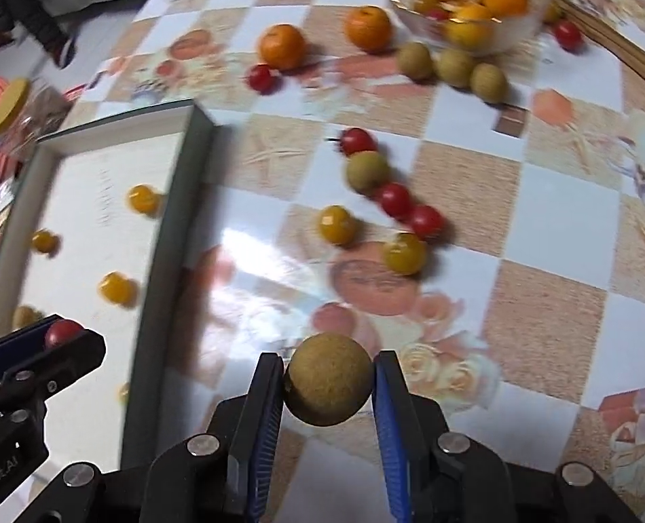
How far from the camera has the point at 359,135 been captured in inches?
9.55

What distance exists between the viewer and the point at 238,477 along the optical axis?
0.220 feet

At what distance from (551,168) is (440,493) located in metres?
0.217

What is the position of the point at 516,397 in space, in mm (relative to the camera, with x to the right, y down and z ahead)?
(99, 70, 189)

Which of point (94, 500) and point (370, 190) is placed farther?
point (370, 190)

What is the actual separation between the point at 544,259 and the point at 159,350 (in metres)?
0.237

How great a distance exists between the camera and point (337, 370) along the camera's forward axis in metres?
0.104

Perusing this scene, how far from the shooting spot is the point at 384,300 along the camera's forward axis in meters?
0.227

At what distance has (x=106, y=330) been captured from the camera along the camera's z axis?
0.271 meters

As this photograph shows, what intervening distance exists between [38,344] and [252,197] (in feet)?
0.540

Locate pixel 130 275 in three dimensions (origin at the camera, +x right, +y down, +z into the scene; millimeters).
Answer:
(-139, 10, 280)

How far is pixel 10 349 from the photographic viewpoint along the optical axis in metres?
0.151

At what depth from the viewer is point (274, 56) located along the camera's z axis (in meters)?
0.283

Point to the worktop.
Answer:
[574, 233]

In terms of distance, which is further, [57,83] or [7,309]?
[57,83]

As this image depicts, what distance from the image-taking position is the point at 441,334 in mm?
212

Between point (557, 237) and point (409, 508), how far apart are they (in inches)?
7.65
